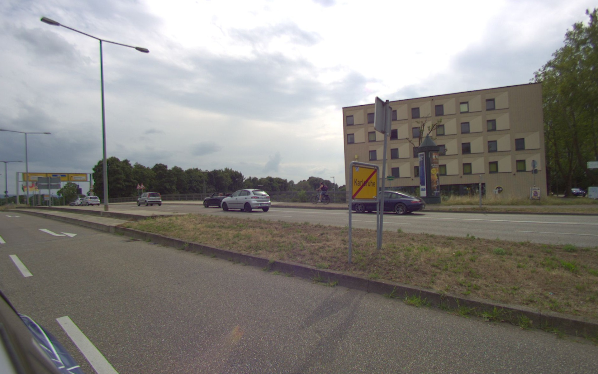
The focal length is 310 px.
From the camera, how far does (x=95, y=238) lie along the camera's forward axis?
11.7 metres

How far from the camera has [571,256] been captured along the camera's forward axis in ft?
16.7

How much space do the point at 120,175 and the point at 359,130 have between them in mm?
63230

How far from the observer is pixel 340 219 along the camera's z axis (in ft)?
48.9

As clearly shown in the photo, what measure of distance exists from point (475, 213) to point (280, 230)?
13685 millimetres

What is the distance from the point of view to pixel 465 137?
42598 millimetres

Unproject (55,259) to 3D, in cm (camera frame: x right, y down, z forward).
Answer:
(-583, 175, 758)

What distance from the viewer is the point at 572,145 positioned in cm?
5145

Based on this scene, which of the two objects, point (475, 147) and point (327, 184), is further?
point (475, 147)

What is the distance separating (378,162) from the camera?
152ft

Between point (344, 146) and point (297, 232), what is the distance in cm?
4067

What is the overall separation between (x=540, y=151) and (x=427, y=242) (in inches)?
1739

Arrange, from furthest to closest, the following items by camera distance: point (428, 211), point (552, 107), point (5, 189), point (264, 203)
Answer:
point (5, 189) → point (552, 107) → point (264, 203) → point (428, 211)

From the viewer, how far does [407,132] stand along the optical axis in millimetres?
45038

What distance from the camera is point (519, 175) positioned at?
4050 centimetres

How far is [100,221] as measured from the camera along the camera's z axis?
53.2ft

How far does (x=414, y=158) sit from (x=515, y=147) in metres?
12.5

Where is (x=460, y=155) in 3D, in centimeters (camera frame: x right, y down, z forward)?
(2283, -401, 4275)

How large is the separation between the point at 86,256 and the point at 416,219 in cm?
1287

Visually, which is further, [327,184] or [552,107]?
[552,107]

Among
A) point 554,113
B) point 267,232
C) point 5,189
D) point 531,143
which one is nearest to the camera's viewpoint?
point 267,232

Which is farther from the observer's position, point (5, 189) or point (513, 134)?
point (5, 189)

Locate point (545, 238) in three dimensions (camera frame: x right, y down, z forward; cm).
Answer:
(649, 132, 803)
